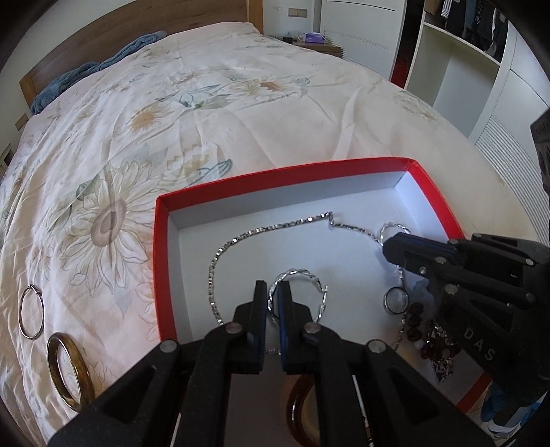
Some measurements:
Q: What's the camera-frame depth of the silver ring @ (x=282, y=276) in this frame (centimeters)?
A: Approx. 13.0 cm
